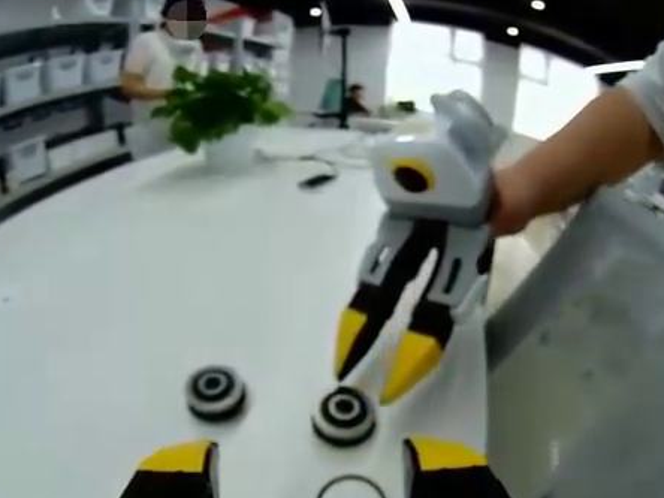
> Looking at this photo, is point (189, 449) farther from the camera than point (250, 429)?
No.
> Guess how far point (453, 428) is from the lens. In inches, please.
7.5
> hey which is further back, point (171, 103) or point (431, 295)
point (171, 103)
